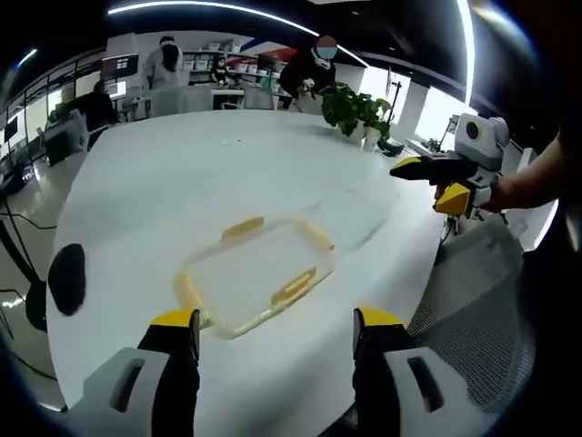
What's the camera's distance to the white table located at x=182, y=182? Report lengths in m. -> 0.329
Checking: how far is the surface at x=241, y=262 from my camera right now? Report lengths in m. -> 0.225
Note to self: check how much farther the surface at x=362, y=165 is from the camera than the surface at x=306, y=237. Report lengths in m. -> 0.329
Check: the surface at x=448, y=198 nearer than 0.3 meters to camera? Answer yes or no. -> Yes.
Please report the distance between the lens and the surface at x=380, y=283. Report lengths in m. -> 0.237
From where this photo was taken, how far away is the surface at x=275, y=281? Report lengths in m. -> 0.213
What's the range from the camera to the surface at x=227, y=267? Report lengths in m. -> 0.215
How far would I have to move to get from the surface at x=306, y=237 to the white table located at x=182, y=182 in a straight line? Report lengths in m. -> 0.252
